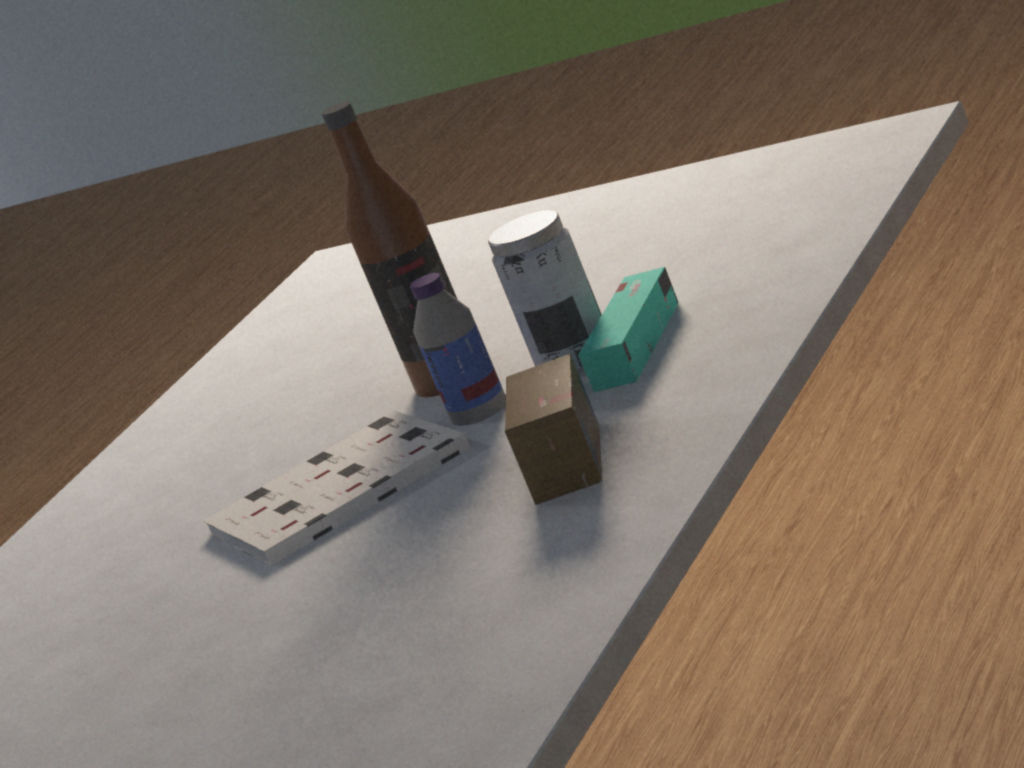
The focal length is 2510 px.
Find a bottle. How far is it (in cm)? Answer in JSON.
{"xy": [386, 240], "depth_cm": 244.3}
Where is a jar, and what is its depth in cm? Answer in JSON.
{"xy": [545, 286], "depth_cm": 237.4}
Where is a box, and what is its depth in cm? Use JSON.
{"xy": [629, 329], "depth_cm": 234.3}
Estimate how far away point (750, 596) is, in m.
3.76
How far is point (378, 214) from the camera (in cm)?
243.8
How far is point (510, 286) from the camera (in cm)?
238.7
